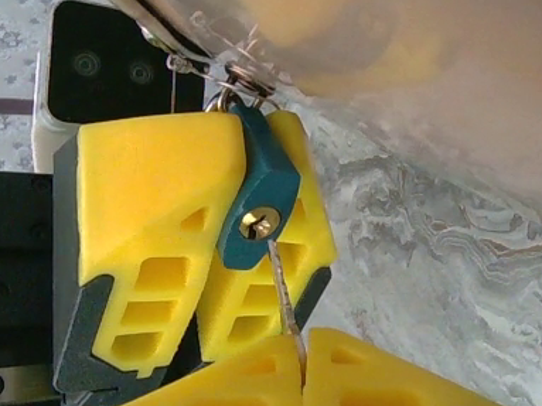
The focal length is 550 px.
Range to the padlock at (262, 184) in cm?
10.2
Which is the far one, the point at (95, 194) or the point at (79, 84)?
point at (79, 84)
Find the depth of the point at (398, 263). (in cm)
34.8
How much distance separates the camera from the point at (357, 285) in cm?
41.0
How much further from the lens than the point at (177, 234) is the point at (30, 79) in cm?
64.5
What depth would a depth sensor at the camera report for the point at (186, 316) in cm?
12.3
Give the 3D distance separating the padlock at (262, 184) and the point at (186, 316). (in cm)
3.9
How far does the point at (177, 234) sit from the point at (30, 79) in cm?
73.6
